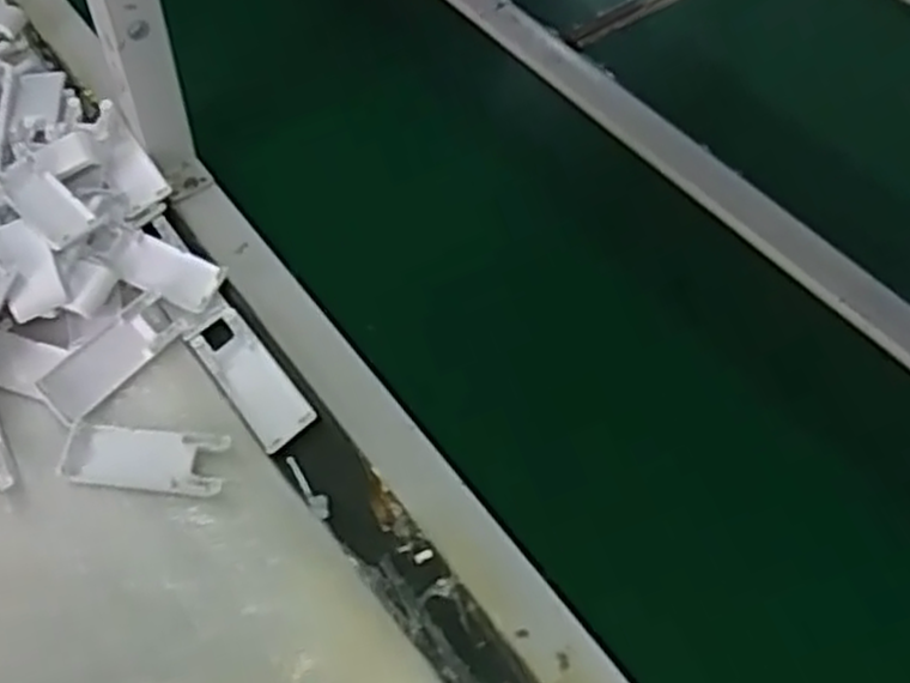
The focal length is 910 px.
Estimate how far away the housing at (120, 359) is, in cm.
62.3
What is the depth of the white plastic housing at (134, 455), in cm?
58.5
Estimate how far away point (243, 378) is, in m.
0.62
